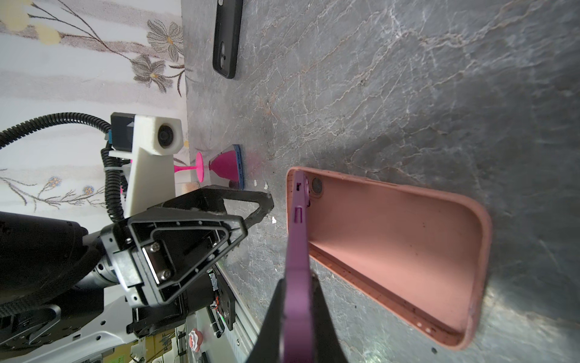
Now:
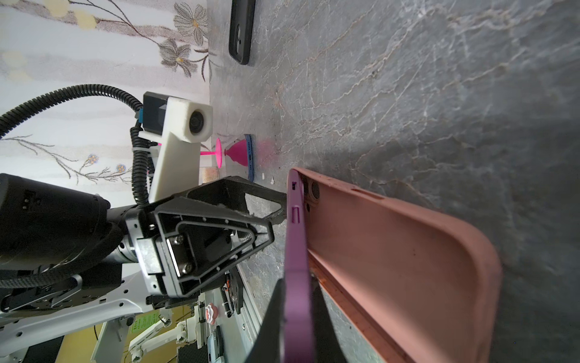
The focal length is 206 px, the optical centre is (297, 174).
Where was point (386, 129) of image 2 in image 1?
[376, 126]
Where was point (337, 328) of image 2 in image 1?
[341, 314]
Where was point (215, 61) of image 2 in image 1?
[192, 77]
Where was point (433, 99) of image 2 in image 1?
[413, 99]
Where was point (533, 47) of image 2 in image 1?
[479, 59]
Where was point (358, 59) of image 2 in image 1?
[347, 71]
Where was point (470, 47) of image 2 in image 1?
[436, 60]
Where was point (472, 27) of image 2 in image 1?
[437, 45]
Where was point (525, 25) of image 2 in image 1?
[472, 44]
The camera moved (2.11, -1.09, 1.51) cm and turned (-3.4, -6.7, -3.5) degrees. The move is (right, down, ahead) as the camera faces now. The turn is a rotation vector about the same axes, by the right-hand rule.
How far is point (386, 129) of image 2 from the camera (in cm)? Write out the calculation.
In image 1: (376, 126)
Lens distortion: small
Without the rotation = (376, 126) rotated by (3.4, 6.7, 3.5) degrees = (410, 116)
Disparity in x = 410 - 386 = 24 px
Pixels from centre = 410 - 297 = 113 px
Depth = (focal length · move right - pixels from centre · move ahead) / disparity = (206 · 2.11 - 113 · 1.51) / 24 = (434.66 - 170.63) / 24 = 264.03 / 24 = 11.0 cm
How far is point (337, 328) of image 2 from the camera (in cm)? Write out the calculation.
In image 1: (341, 314)
Lens distortion: small, but non-square pixels can throw off triangulation
Depth ≈ 15.8 cm
